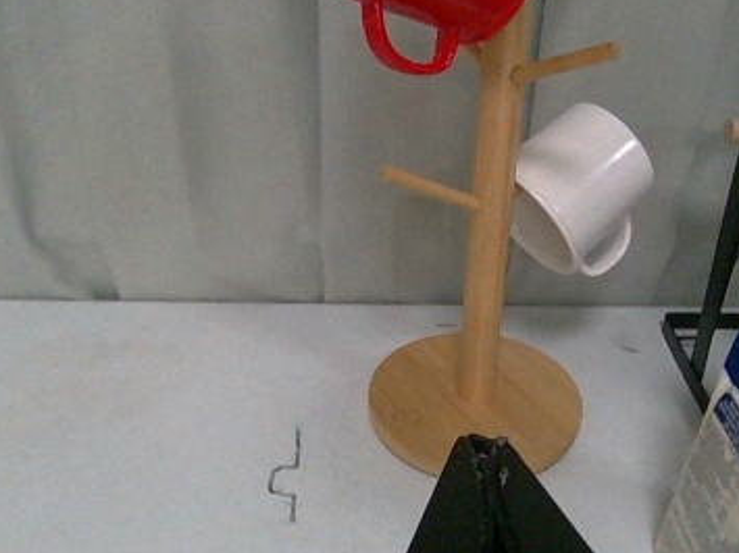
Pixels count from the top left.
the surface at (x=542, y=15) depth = 17.7 in.
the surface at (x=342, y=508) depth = 17.1 in.
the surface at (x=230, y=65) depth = 18.6 in.
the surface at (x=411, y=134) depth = 19.3 in.
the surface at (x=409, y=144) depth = 19.5 in.
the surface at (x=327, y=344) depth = 22.0 in.
